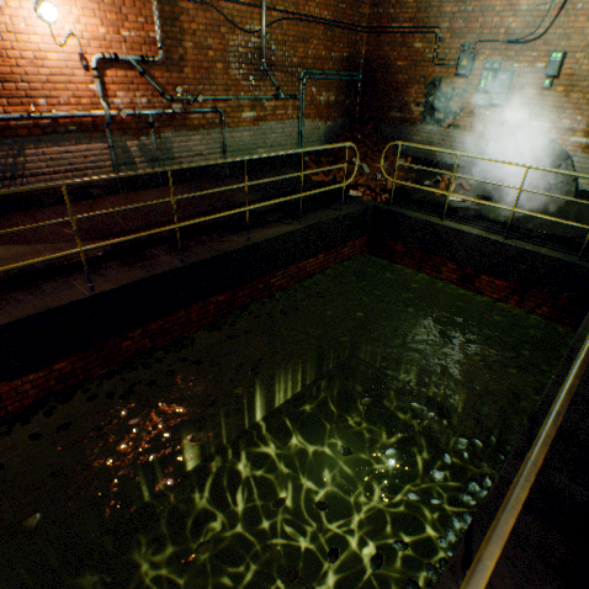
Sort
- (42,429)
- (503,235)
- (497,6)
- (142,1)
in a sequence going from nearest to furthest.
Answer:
(42,429) < (142,1) < (503,235) < (497,6)

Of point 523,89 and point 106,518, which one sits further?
point 523,89

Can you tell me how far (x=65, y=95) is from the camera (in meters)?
6.13

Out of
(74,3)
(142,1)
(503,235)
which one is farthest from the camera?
(503,235)

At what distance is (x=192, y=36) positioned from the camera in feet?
23.4

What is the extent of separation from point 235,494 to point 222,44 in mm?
8511

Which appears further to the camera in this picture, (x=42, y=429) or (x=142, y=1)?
(x=142, y=1)

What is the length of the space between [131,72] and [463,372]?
8545 millimetres

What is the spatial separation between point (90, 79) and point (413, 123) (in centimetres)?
711

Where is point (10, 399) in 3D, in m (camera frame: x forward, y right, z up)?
(4.78, -3.32, -1.26)

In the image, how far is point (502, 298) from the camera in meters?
7.49

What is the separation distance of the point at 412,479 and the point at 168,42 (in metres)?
9.52

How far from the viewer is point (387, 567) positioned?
6523mm

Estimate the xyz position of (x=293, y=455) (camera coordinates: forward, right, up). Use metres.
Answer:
(8.55, 0.01, -3.58)

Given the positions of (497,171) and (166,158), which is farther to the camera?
(497,171)

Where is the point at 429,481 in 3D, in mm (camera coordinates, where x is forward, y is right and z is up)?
(8139, 2932, -4053)

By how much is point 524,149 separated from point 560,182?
3.33 feet

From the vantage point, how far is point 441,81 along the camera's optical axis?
30.1ft

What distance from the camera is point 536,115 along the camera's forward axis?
804cm

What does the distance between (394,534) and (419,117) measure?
9.34 metres

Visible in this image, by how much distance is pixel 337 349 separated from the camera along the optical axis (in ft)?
33.7

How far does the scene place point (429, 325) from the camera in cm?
887

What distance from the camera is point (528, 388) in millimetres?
7686
